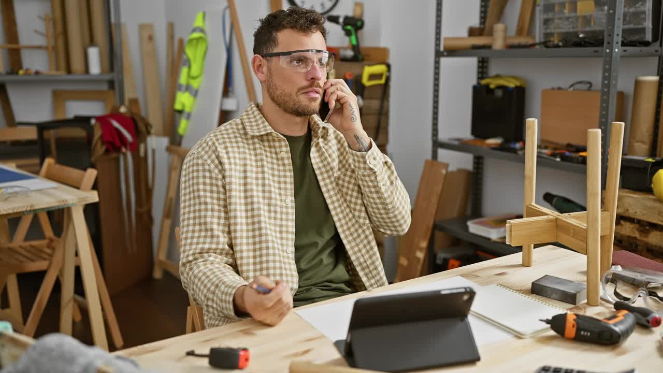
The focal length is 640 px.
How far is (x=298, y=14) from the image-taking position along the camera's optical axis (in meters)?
1.87

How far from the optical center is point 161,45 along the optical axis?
464 centimetres

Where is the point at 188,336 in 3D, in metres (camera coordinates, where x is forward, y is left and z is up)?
(1.26, 0.28, -0.29)

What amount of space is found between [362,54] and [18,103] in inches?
98.4

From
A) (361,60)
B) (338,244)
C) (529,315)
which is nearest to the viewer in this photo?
(529,315)

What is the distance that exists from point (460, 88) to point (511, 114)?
57 centimetres

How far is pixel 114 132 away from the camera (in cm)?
379

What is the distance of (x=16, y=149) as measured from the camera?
168 inches

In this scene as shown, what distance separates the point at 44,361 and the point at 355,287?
1.26m

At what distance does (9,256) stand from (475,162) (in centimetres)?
249

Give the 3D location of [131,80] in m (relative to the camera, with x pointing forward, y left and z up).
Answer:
(4.60, 1.43, 0.76)

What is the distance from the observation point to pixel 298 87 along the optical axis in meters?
1.86

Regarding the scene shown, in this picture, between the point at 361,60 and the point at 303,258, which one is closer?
the point at 303,258

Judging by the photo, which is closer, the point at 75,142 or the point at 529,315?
the point at 529,315

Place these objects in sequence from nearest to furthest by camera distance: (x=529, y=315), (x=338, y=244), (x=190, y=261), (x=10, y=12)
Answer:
(x=529, y=315) < (x=190, y=261) < (x=338, y=244) < (x=10, y=12)

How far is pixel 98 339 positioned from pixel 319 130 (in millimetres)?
1694

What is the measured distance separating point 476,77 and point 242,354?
2.83 metres

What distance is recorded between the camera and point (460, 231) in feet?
11.2

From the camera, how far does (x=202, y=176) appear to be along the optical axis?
1742mm

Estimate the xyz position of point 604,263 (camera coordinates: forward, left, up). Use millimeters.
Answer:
(1542, -655, -184)

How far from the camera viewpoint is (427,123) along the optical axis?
3.94m

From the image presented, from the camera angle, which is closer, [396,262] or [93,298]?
[93,298]

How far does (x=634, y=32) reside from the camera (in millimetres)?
2654
